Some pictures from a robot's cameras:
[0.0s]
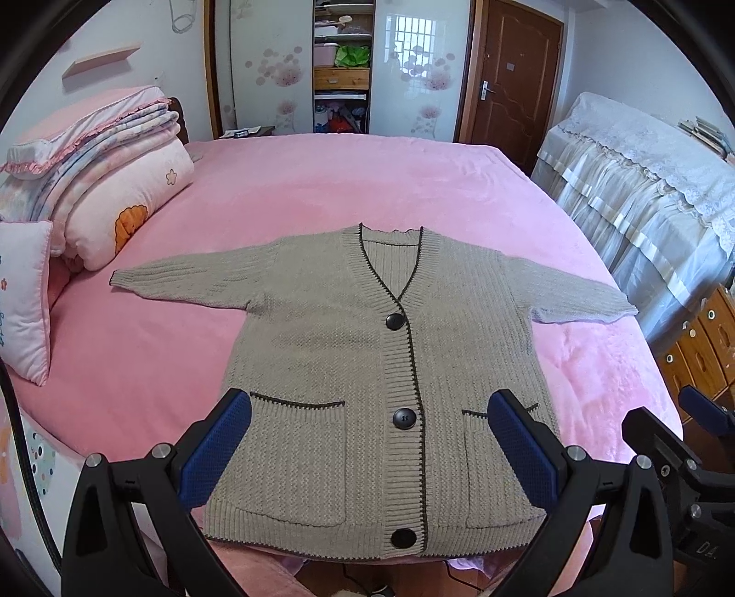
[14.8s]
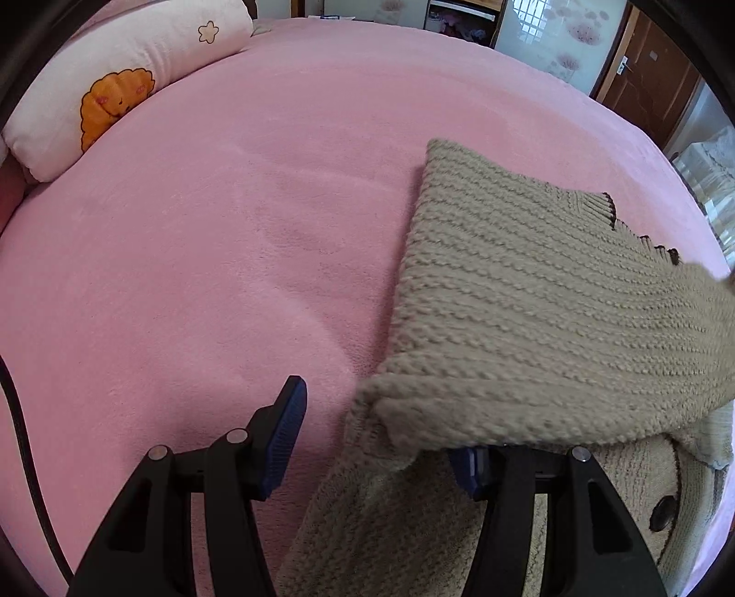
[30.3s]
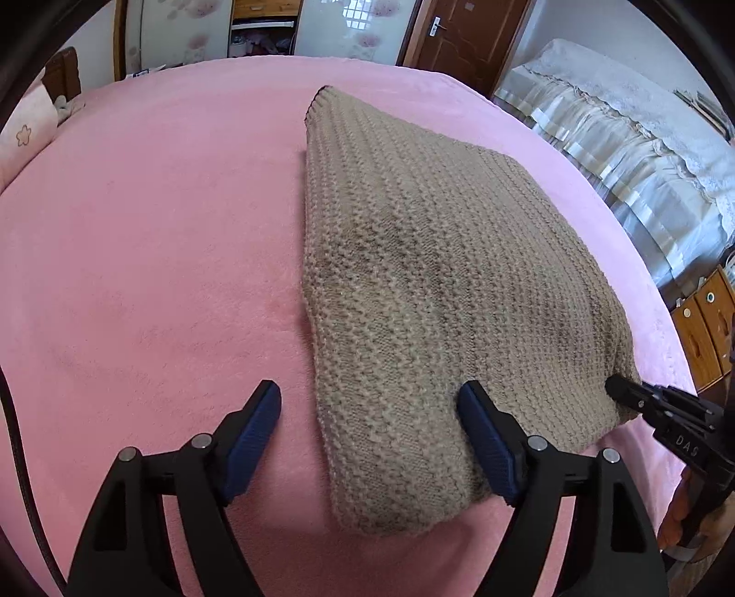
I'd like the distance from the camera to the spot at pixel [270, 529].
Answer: Approximately 90 millimeters.
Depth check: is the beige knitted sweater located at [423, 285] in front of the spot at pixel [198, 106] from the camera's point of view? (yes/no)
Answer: yes
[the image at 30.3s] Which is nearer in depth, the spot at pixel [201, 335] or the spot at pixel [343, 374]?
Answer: The nearer one is the spot at pixel [343, 374].
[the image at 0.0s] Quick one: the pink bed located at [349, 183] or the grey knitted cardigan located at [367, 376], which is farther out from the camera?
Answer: The farther one is the pink bed.
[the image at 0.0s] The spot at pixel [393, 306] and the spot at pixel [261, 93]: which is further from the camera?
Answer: My answer is the spot at pixel [261, 93].
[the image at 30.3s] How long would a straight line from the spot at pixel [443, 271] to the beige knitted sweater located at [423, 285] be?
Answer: Around 13 millimeters, point to point.
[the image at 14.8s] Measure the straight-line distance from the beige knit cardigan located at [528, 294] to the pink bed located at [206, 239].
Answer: It comes to 193 millimeters.
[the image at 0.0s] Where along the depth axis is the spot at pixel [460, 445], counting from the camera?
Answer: I'd estimate 324 millimeters.
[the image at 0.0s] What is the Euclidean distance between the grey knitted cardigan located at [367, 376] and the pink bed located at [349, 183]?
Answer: I'd say 702 millimeters.
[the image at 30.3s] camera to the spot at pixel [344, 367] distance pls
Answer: Its depth is about 110 millimeters.
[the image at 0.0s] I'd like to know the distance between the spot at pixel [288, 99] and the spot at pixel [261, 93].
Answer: Somewhere around 253 millimeters.
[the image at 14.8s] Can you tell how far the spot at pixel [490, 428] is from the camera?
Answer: About 75 millimeters.
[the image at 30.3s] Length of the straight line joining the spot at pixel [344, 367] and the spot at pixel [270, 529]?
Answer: Roughly 82 millimeters.
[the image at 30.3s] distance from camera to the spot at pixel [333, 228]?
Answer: Maybe 131 millimeters.
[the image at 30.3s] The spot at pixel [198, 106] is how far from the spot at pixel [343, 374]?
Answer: Estimated: 540 millimeters.
